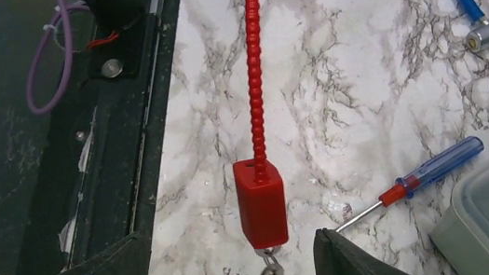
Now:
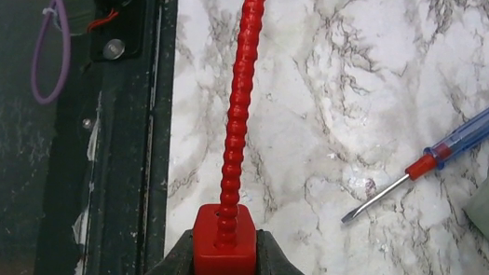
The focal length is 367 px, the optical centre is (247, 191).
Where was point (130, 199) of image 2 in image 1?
[119, 211]
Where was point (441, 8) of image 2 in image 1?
[413, 57]
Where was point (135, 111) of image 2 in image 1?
[129, 127]
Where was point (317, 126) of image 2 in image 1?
[300, 153]
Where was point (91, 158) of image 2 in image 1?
[82, 170]
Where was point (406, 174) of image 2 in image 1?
[379, 201]
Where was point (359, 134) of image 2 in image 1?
[339, 163]
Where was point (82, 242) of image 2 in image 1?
[67, 251]
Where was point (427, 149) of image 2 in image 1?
[398, 179]
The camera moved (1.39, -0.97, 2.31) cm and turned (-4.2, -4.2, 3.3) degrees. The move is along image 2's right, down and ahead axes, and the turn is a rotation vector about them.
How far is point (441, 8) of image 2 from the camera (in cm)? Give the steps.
In image 1: (413, 57)
Lens distortion: small
Without the rotation = (413, 57) rotated by (4.2, 4.2, -3.3) degrees = (443, 9)
Parallax in x = 443 - 441 = 2 px, too small to triangulate
Estimated depth ≈ 38.0 cm
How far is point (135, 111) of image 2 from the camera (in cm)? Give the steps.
In image 1: (129, 127)
Lens distortion: small
Without the rotation = (129, 127) rotated by (4.2, 4.2, -3.3) degrees = (152, 107)
Parallax in x = 152 - 135 = 17 px
Pixels from centre = 152 - 247 = -95 px
Depth = (focal length × move right - pixels from centre × move ahead) / parallax = (367 × 1.39 - (-95) × 2.31) / 17 = (510.13 - (-219.45)) / 17 = 729.58 / 17 = 42.9 cm
